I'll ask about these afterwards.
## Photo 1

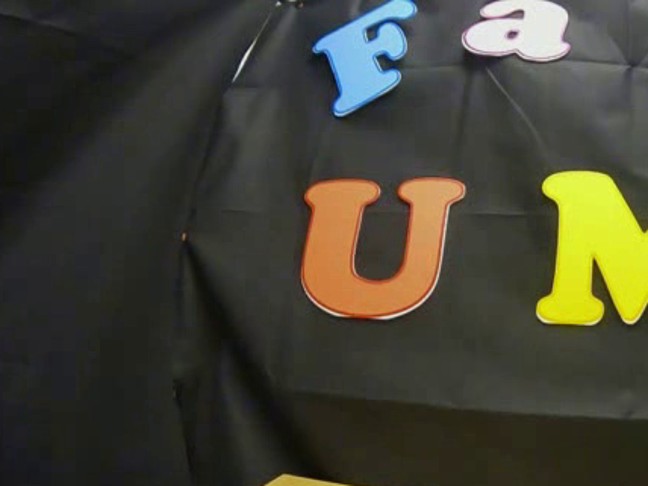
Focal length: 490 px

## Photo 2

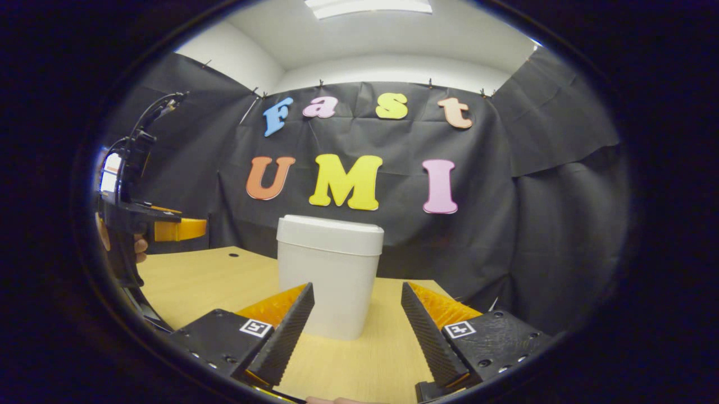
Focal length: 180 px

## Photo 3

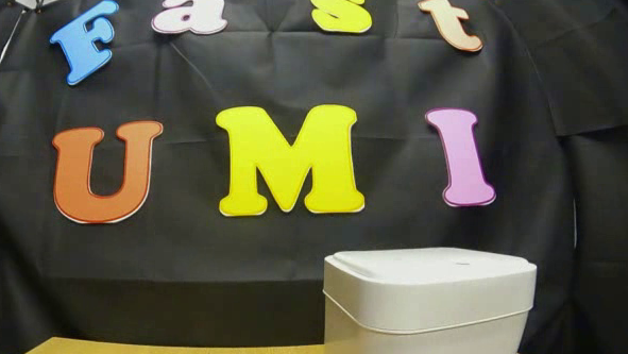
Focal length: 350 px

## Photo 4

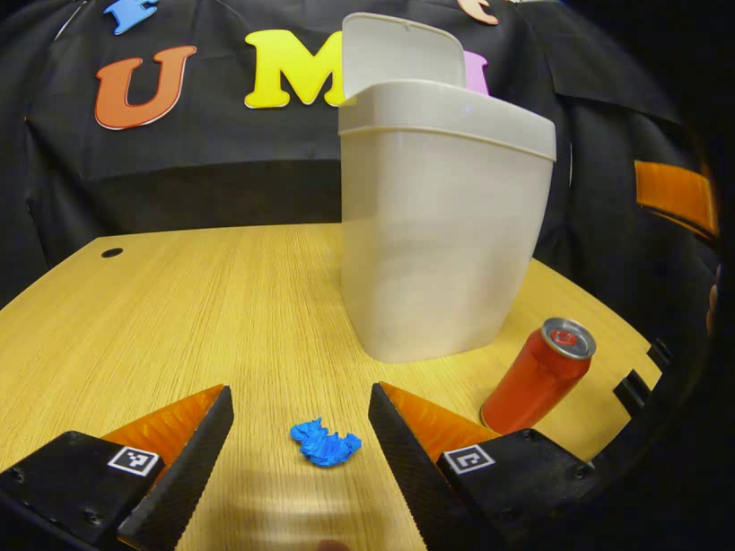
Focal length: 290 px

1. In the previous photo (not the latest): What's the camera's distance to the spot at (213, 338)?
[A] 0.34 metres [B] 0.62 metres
[B]
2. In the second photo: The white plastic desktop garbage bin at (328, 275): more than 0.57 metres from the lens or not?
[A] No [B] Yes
[A]
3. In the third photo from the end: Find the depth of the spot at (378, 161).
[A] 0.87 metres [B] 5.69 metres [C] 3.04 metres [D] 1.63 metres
[A]
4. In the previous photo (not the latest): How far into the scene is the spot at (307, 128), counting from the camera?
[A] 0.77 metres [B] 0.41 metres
[A]
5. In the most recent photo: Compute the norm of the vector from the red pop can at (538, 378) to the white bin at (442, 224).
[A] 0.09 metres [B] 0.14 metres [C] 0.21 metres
[B]
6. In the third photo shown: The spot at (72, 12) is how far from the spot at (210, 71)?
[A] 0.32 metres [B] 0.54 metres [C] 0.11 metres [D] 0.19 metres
[B]
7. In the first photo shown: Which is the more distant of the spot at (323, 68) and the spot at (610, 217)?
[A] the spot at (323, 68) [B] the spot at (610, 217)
[A]
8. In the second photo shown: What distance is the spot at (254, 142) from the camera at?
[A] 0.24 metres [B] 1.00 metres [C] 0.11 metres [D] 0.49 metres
[B]
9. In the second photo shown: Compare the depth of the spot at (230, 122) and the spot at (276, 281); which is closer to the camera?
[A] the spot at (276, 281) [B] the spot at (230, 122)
[A]
